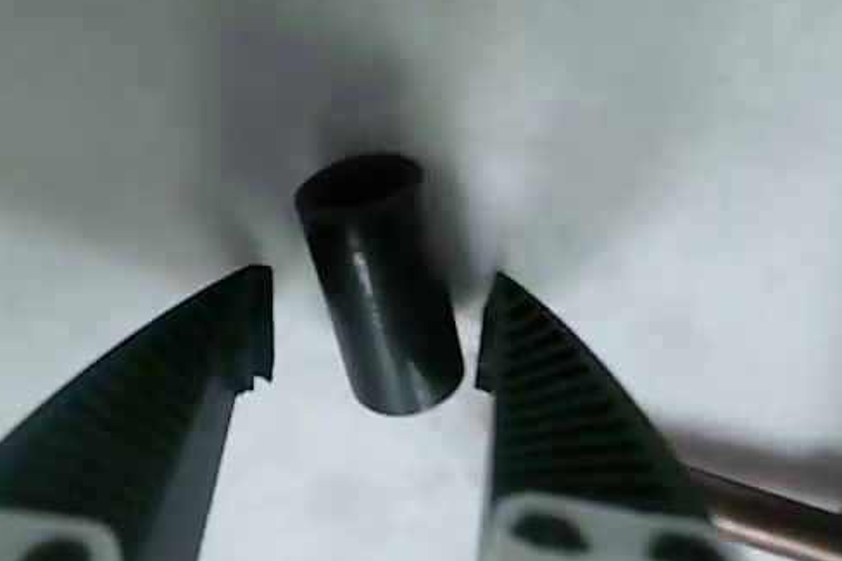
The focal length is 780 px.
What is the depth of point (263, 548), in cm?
15.3
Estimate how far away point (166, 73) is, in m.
0.110
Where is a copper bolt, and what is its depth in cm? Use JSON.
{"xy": [770, 522], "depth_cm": 13.0}
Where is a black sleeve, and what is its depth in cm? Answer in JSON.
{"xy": [380, 282], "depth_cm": 10.8}
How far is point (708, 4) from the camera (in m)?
0.105
